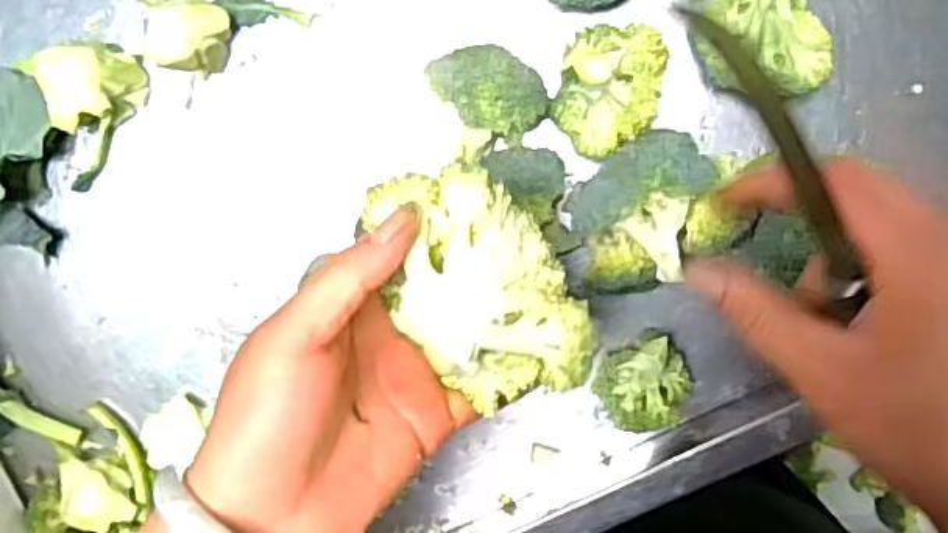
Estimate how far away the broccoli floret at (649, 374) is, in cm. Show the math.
Edges: (602, 406), (686, 362)
Real size ≈ 5.0 cm
Apparent size = sqrt((686 - 602)^2 + (406 - 362)^2) = 95 px
Focal length ≈ 870 px
Distance = focal length * real size / apparent size = 870 * 5.0 / 95 = 45.8 cm
